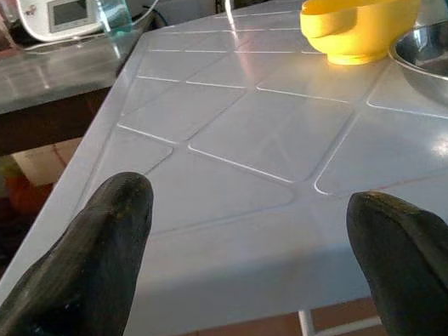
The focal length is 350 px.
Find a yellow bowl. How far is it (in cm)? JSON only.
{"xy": [352, 24], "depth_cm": 30.1}
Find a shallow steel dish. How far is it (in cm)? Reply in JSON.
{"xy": [446, 58], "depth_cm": 29.2}
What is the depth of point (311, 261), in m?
0.163
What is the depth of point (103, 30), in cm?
86.0
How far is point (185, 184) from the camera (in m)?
0.230
